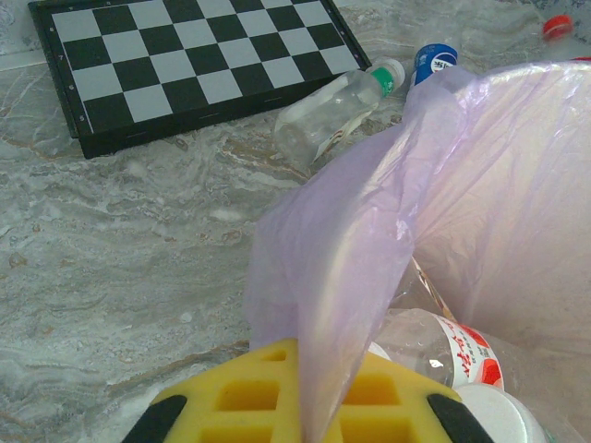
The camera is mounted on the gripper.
In this image, is the pink-lilac bag at (480,185) over 90mm away from the camera? Reply YES or NO.
Answer:
YES
Less than 600mm between the lens and pixel (190,360)? Reply YES or NO.
Answer:
YES
checking depth order, the red-and-white label at (464,343) or the green-capped bottle at (337,109) nearer the camera?
Answer:
red-and-white label
Quick one: depth of pixel (171,397) (mm)?
Answer:
63
I'd like the distance from the camera to pixel (169,182). Measure in mm.
Answer:
398
Quick one: depth of pixel (57,74) (mm)?
Answer:
371
Less than 40mm from the camera: is that where pixel (269,405) is? Reply YES or NO.
Answer:
NO
